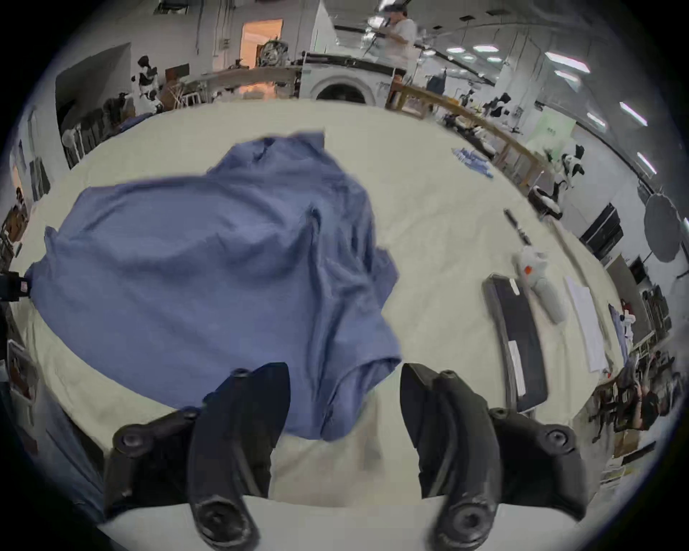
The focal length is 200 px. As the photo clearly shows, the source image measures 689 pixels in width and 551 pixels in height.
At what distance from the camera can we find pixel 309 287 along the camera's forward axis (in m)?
0.174

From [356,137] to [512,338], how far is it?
488 millimetres

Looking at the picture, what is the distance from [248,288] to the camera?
0.549ft

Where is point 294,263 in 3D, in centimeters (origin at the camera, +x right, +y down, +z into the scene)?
(-4.6, -1.1, 18.5)

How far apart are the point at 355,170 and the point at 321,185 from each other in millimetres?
87

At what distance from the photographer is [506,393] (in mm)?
142

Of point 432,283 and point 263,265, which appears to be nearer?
point 263,265

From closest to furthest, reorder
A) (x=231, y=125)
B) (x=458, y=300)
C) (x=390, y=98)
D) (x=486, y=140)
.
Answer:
1. (x=458, y=300)
2. (x=231, y=125)
3. (x=390, y=98)
4. (x=486, y=140)

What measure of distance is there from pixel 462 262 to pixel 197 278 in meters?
0.295

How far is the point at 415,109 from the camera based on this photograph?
1.696 metres

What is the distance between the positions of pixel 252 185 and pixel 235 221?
0.218ft

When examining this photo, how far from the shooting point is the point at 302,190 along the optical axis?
0.788 feet

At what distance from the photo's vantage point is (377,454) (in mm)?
111

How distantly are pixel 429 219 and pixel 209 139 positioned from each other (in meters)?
0.495

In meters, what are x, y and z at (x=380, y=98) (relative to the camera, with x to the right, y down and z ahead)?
(0.245, -1.211, 1.041)

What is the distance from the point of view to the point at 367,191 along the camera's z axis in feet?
0.895

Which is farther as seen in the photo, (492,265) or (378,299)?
(492,265)

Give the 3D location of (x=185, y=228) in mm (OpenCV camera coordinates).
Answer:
(-186, -55, 188)

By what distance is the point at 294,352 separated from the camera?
14.0 cm

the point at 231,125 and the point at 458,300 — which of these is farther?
the point at 231,125

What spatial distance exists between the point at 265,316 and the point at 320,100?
0.995m

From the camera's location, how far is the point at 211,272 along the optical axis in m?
0.165

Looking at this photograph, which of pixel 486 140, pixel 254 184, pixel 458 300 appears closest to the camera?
pixel 458 300
